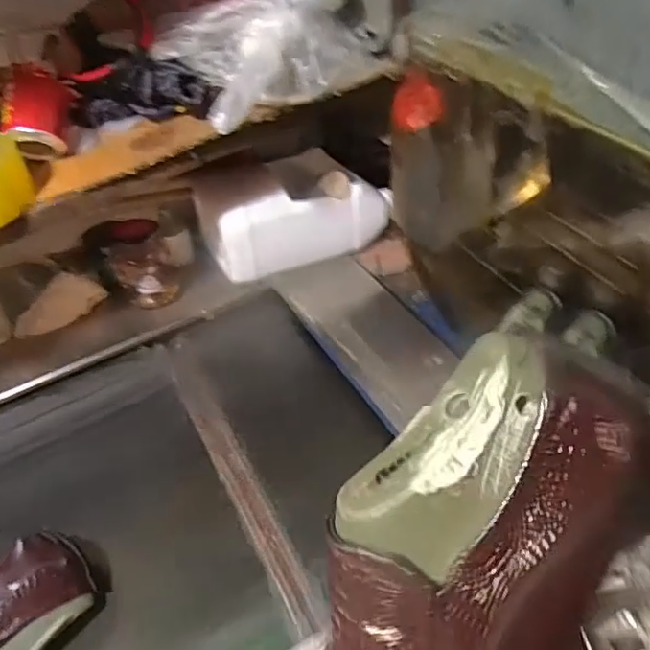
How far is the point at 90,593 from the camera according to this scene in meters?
0.588

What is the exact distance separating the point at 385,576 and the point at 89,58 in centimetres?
73.4

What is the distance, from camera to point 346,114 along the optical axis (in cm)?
100.2

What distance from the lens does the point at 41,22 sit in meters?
0.752

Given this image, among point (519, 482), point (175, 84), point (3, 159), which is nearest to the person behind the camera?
point (519, 482)

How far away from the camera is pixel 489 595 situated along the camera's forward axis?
23.1 cm

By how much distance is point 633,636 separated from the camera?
0.498 meters

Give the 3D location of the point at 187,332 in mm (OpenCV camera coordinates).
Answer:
(-200, 10, 859)

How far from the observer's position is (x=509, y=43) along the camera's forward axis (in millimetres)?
605

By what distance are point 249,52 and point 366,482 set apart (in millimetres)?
574

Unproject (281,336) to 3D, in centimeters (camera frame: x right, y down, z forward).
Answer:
(-6.4, 1.8, 86.5)

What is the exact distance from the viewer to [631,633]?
0.499m

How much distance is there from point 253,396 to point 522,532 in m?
0.645

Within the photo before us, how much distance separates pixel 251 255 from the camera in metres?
0.869

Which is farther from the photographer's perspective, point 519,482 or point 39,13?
point 39,13

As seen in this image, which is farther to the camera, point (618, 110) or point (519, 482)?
point (618, 110)

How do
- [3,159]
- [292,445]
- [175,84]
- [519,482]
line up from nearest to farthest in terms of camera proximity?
[519,482]
[3,159]
[175,84]
[292,445]

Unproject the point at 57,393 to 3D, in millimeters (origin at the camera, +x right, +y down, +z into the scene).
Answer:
(-363, 93, 798)

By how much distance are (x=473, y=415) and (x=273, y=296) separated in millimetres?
669

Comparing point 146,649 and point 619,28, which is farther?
point 146,649

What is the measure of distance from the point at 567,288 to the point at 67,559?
67.3 cm

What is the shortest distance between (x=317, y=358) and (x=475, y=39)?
0.454 meters

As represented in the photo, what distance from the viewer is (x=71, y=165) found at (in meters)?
0.678
